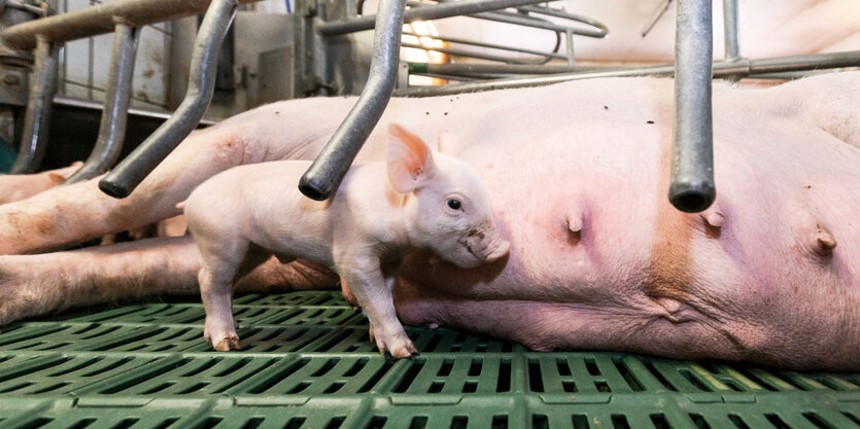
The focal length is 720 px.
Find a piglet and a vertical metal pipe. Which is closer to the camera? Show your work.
Piglet: pixel (342, 229), depth ≈ 68.2 cm
Vertical metal pipe: pixel (112, 106), depth ≈ 110.0 cm
Depths: 68.2 < 110.0
Answer: piglet
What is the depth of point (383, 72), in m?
0.710
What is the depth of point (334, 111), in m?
0.979
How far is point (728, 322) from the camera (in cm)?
64.2
